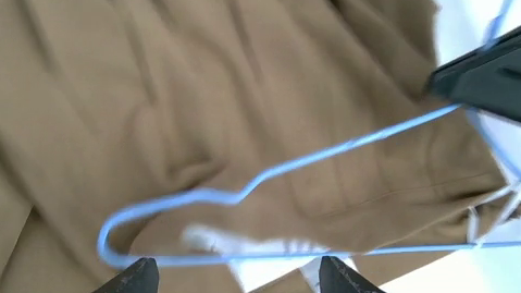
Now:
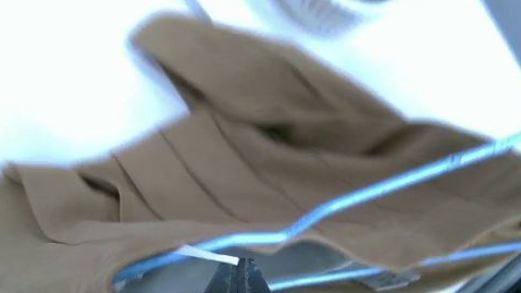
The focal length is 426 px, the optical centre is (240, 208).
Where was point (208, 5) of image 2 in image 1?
out of view
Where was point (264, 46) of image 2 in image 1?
out of view
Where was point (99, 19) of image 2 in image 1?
out of view
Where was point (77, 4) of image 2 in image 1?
out of view
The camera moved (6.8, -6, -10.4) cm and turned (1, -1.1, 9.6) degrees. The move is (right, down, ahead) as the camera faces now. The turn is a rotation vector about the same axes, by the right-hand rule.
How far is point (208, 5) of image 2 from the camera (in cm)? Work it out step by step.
Same point in image 1: out of view, so can't triangulate
Estimated depth ≈ 46.7 cm
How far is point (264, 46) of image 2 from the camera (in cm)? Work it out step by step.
Same point in image 1: out of view, so can't triangulate
Estimated depth ≈ 44.3 cm
